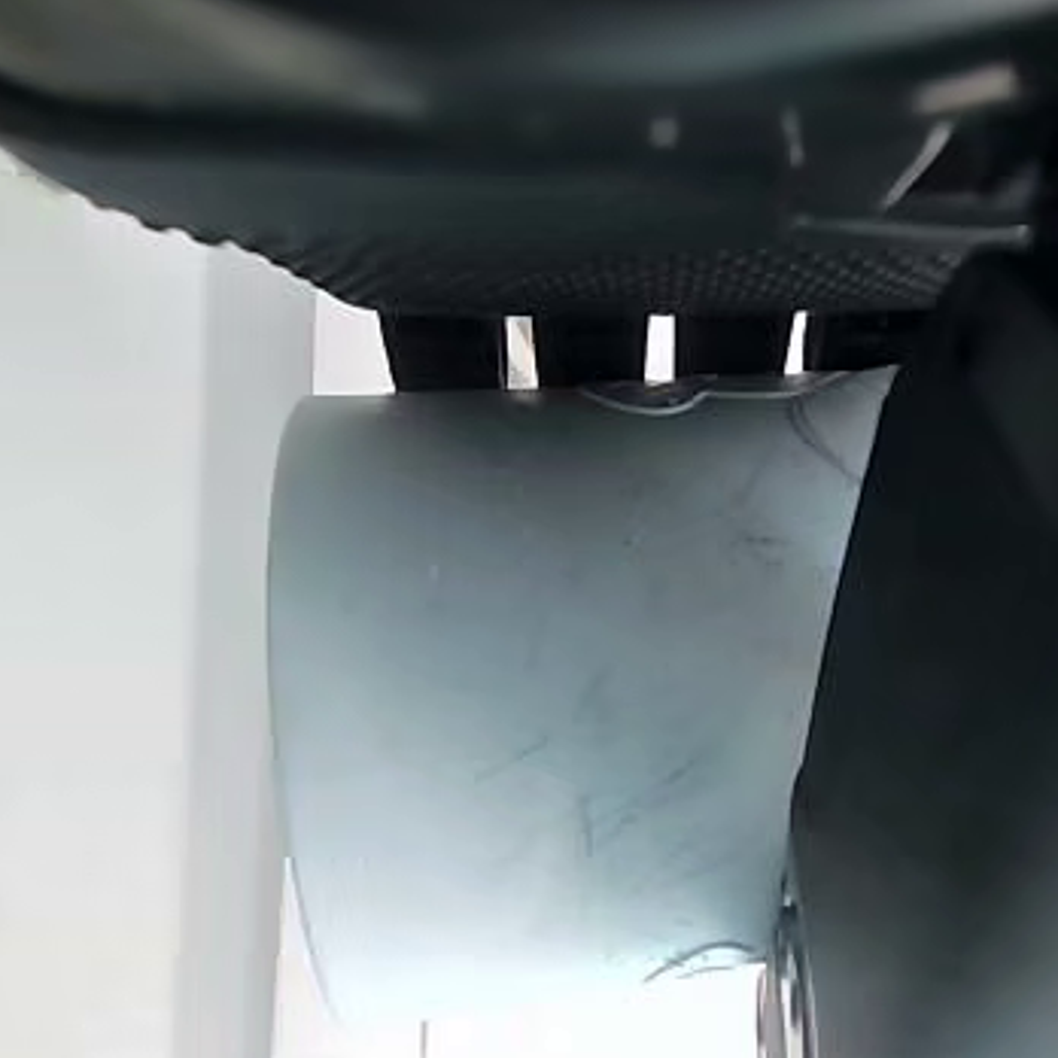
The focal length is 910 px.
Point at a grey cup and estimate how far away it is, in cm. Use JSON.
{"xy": [527, 697], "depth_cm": 8.4}
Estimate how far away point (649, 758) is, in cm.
8.4
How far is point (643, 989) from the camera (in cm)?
8.7
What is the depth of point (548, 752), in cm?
8.4
